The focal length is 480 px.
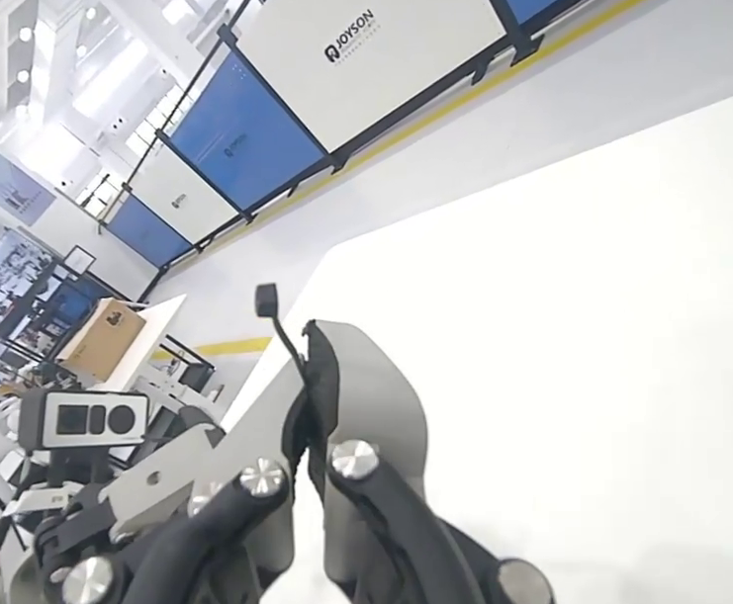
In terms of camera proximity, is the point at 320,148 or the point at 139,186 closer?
the point at 320,148

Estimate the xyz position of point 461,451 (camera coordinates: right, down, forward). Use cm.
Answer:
(7.2, 11.4, 33.2)

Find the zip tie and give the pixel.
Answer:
(282, 334)

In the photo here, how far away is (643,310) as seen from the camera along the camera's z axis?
321 millimetres

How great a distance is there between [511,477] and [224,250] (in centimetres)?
380.3

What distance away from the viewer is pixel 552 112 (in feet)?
5.930

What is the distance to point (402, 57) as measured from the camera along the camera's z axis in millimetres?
2509

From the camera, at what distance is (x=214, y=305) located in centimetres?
310.8

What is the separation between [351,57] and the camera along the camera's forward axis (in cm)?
259.1

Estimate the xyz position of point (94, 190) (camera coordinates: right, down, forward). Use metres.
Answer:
(-2.976, -1.211, 4.780)

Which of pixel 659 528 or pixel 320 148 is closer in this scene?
pixel 659 528

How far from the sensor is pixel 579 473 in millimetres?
270

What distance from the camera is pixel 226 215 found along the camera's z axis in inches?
158.50

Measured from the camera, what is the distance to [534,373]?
1.117 feet

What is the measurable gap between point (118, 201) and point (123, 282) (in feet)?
2.740

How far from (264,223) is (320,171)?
0.566 m

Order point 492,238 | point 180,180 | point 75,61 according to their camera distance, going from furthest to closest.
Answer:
point 75,61 → point 180,180 → point 492,238

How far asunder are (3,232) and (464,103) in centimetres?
449.7
